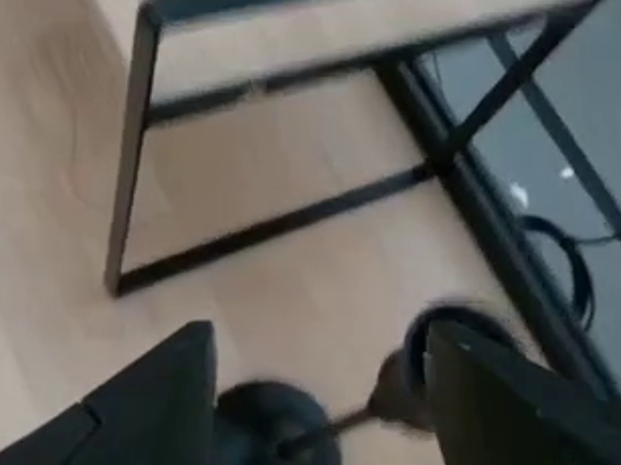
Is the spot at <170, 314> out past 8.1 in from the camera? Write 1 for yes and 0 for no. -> 1
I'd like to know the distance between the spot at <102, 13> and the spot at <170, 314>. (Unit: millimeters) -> 161 mm
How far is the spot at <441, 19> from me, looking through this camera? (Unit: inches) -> 9.3 in
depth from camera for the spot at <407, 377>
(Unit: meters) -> 0.163 m
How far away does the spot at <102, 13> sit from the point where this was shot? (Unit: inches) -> 7.4 in
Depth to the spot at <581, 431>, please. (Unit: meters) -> 0.069 m
